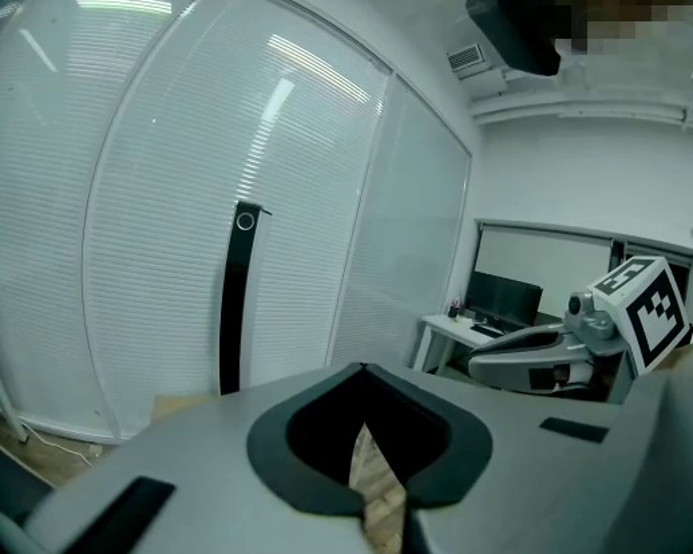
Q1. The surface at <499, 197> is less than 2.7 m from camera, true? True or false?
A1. true

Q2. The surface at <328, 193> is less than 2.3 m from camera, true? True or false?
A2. true

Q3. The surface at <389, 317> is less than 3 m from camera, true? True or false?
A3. true

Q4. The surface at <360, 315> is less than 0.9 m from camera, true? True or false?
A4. false

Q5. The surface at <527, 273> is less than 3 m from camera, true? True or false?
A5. true

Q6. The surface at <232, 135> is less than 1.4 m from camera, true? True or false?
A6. true

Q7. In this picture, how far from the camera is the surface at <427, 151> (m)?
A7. around 1.25 m

